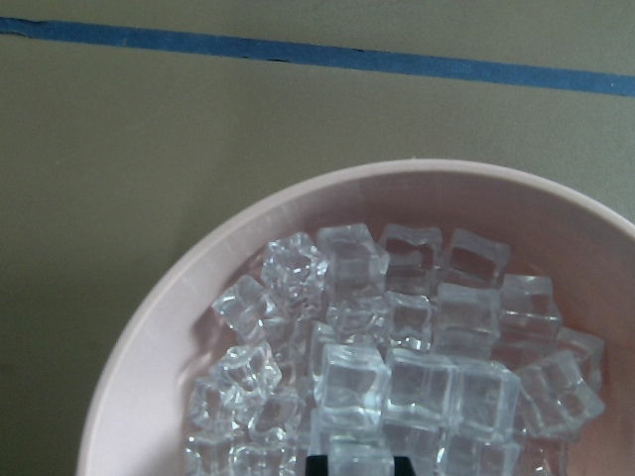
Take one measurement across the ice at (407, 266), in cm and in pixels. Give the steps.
Physical span: about 2.6 cm
Opposite edges: (405, 292), (412, 228)
Span in the image = sqrt((412 - 405)^2 + (292 - 228)^2) = 64 px
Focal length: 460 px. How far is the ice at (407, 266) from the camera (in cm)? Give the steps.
Distance from the camera = focal length * physical span / span in the image = 460 * 2.6 / 64 = 18.7 cm
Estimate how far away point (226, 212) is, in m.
0.229
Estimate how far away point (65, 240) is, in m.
0.230
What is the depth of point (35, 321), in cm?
23.0
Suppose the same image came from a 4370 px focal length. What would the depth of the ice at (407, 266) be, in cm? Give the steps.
Distance from the camera = focal length * physical span / span in the image = 4370 * 2.6 / 64 = 177.5 cm
